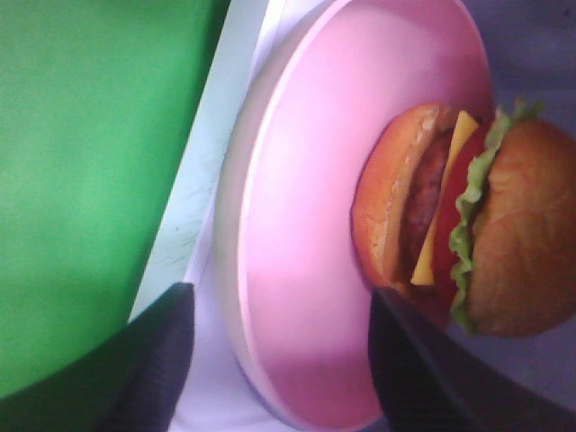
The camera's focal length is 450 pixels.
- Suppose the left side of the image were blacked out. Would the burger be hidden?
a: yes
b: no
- b
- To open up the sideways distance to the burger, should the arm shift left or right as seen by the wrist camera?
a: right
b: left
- b
